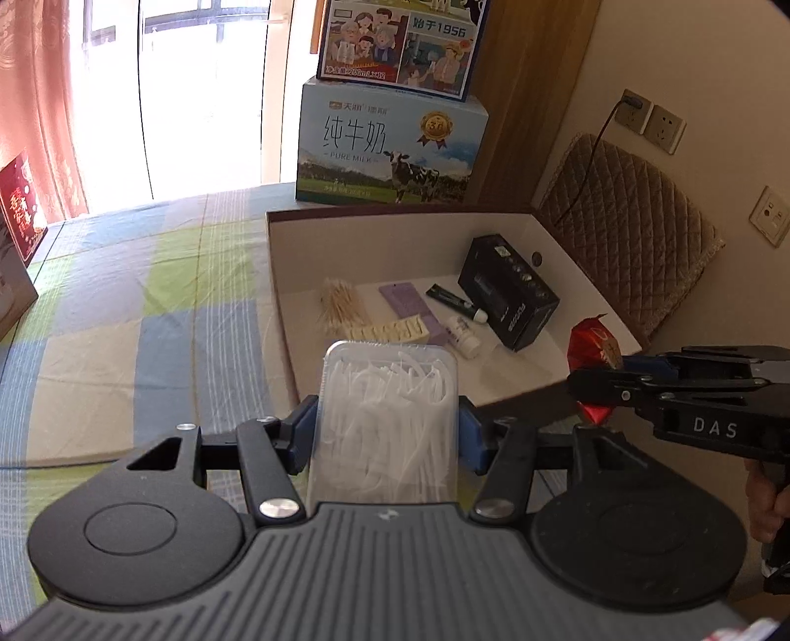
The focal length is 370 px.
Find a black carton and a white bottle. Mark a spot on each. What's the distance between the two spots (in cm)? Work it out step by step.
Black carton: pixel (497, 279), depth ≈ 42.7 cm
White bottle: pixel (464, 341), depth ≈ 40.8 cm
Offset in the image plane ≈ 8.6 cm
Depth offset = 42.7 - 40.8 = 1.9 cm
Total distance = sqrt(offset in the image plane^2 + depth offset^2) = sqrt(8.6^2 + 1.9^2) = 8.8 cm
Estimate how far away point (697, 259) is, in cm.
50.7
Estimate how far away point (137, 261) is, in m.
0.434
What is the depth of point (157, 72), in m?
1.043
